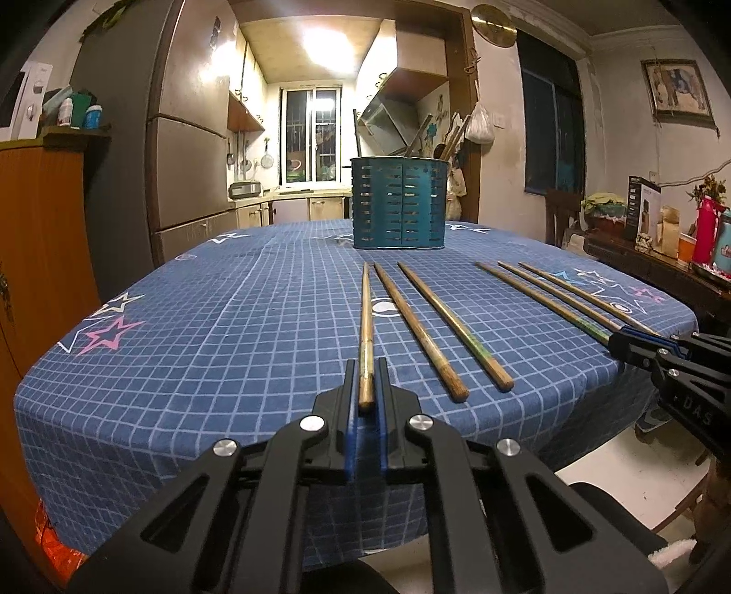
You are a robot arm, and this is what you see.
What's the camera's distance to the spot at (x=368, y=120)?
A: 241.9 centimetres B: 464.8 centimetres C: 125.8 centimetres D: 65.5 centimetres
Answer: A
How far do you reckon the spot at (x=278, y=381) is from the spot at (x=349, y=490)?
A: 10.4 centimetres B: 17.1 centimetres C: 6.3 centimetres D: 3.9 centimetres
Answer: C
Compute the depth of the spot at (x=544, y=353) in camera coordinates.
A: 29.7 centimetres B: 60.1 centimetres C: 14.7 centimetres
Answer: C
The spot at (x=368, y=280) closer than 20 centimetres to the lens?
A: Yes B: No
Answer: B
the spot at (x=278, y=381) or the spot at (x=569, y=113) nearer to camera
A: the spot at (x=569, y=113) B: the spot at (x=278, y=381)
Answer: B
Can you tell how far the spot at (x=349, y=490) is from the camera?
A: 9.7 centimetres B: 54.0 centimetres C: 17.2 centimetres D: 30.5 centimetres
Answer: A
